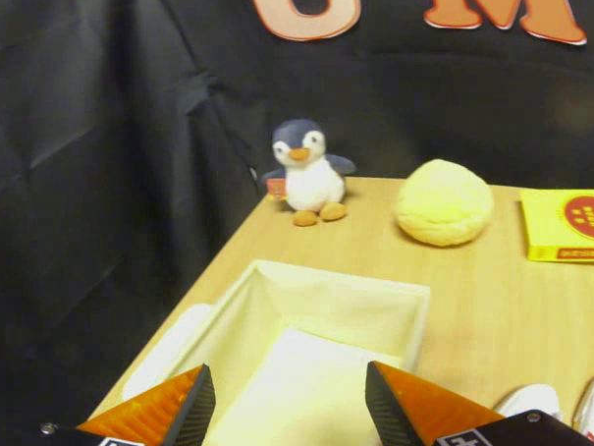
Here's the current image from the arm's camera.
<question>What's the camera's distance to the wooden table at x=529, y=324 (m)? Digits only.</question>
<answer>0.335</answer>
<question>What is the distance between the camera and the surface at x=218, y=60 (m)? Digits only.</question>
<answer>0.789</answer>
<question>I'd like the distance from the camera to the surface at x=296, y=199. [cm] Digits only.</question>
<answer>62.5</answer>
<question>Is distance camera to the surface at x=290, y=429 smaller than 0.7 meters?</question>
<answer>yes</answer>
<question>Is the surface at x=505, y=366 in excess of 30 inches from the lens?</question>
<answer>no</answer>
